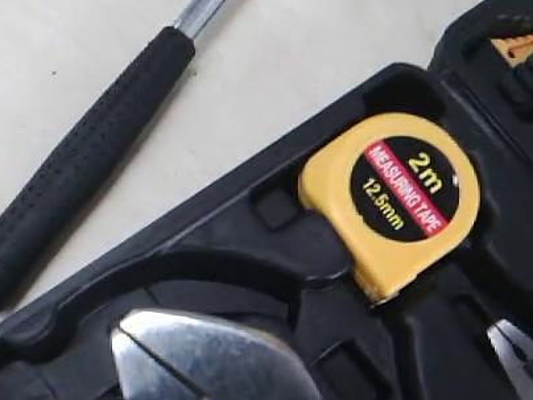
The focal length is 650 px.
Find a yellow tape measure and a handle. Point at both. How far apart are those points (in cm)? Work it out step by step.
Yellow tape measure: pixel (396, 188), depth ≈ 24.6 cm
Handle: pixel (7, 255), depth ≈ 23.8 cm
Offset across the image ≈ 14.6 cm
Depth offset = 24.6 - 23.8 = 0.8 cm
Straight-line distance = √(offset across the image² + depth offset²) = √(14.6² + 0.8²) = 14.6 cm
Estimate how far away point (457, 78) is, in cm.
26.4
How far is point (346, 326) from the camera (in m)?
0.240
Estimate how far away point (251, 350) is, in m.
0.119
